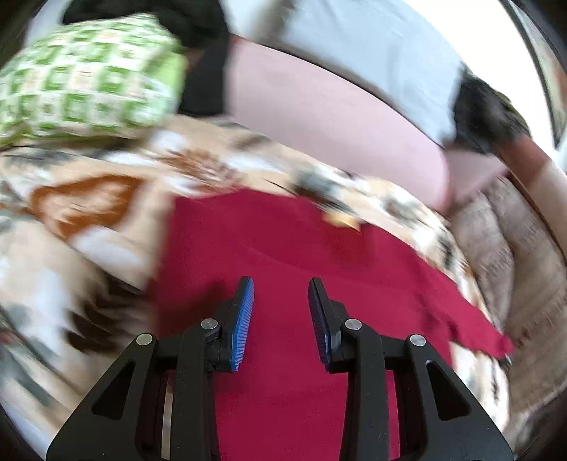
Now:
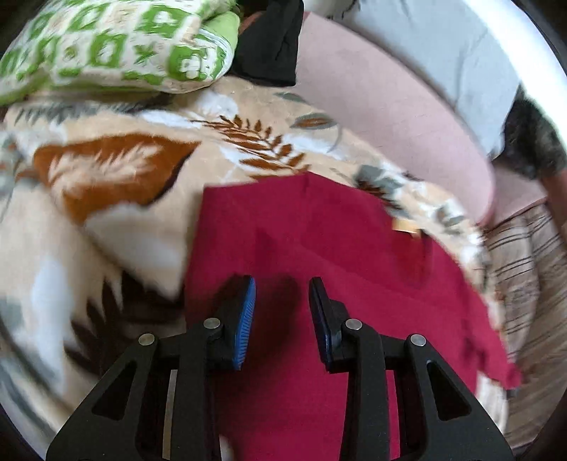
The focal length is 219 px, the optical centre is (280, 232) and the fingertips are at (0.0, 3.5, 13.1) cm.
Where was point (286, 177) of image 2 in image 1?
[226, 195]
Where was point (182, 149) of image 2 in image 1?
[143, 184]
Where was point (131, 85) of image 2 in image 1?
[98, 135]
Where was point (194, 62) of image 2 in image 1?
[142, 112]
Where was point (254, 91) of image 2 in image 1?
[196, 125]
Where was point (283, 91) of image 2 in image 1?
[220, 121]
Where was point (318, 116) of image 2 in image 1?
[253, 137]
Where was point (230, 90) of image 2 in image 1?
[175, 126]
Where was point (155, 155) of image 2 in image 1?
[123, 191]
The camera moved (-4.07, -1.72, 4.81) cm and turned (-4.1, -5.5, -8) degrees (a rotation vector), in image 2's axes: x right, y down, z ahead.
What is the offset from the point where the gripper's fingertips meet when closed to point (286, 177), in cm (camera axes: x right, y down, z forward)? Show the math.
Match in image 1: (226, 195)
Lens distortion: too large to triangulate
Depth ~ 18.3 cm
Right of the camera = (x - centre x) * depth / focal length = (286 - 280) * 18.3 / 219 = 0.5 cm
Down from the camera = (y - centre y) * depth / focal length = (177 - 232) * 18.3 / 219 = -4.6 cm
Offset = (right, down, depth) - fingertips = (0.5, -4.6, 18.3) - (0.0, 3.5, 13.1) = (0.5, -8.1, 5.2) cm
Between the fingers? no
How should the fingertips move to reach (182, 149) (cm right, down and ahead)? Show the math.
Match in image 1: (143, 184)
Lens distortion: too large to triangulate
Depth ~ 16.5 cm
Right of the camera ~ -8.5 cm
Down from the camera ~ -7.1 cm
Offset = (right, down, depth) - fingertips = (-8.5, -7.1, 16.5) - (0.0, 3.5, 13.1) = (-8.5, -10.6, 3.4) cm
Between the fingers? no
